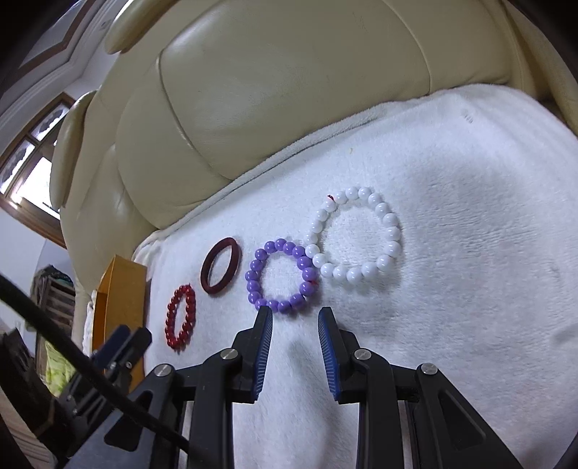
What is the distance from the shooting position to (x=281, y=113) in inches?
7.60

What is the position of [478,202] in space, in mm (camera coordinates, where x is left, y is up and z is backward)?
(-113, 31, -98)

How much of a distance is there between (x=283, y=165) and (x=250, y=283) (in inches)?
5.16

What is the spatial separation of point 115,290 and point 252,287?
0.24 meters

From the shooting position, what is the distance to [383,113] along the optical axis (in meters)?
0.17

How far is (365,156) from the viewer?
163mm

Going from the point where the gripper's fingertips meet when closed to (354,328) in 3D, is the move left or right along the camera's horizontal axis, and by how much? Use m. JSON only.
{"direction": "right", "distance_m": 0.034}

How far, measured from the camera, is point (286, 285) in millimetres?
152

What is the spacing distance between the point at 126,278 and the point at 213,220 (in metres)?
0.17

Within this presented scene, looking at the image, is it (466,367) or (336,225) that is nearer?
(466,367)

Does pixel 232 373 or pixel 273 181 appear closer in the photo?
pixel 232 373

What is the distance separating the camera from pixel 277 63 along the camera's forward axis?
0.16m

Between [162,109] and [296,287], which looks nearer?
[296,287]

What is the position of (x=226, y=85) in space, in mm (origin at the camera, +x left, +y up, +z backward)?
(71, 180, -178)

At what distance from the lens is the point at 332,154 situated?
0.19m

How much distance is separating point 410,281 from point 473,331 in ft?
0.15

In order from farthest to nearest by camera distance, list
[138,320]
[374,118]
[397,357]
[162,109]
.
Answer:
[138,320], [162,109], [374,118], [397,357]

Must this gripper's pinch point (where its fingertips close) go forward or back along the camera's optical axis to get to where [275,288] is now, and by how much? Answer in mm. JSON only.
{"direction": "forward", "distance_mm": 27}

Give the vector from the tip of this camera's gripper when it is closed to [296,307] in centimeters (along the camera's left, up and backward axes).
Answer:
(-0.1, 0.2, -1.2)

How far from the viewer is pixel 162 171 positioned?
26.2 cm

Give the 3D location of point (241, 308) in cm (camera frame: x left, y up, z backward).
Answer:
(4.0, -4.2, -16.6)

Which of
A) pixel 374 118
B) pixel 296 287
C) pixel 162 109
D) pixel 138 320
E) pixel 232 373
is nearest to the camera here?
pixel 232 373

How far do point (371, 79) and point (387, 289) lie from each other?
0.20 m

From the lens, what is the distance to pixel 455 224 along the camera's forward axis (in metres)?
0.10

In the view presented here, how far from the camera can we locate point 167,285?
0.26 m

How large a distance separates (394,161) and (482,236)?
0.283ft

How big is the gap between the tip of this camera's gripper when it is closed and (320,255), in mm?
43
